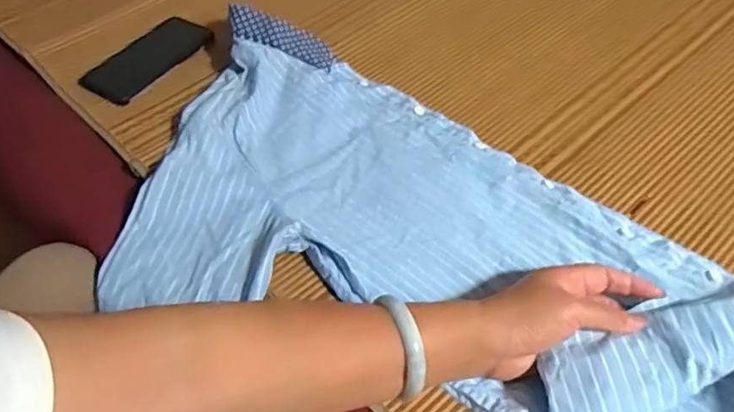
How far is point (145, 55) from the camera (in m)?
0.74
